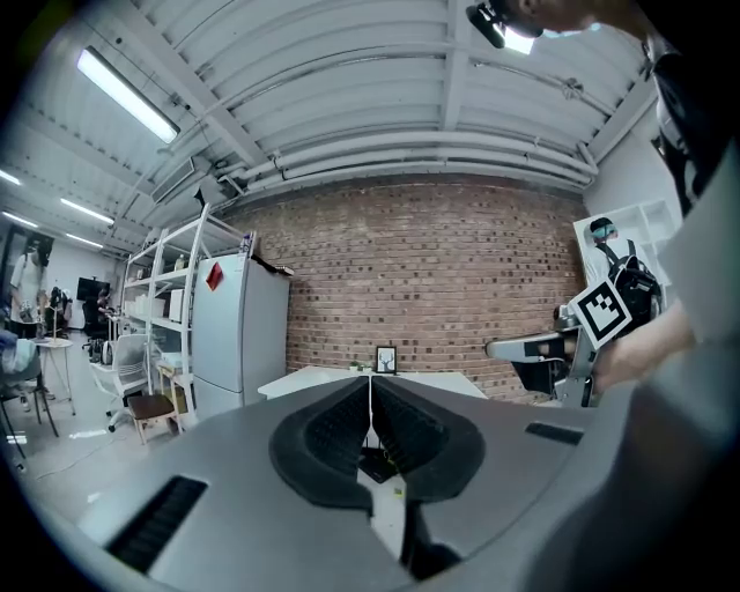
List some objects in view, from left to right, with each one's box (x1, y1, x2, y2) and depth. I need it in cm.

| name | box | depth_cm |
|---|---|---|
| white refrigerator | [192, 254, 289, 421] | 87.9 |
| black picture frame | [375, 346, 398, 375] | 123.6 |

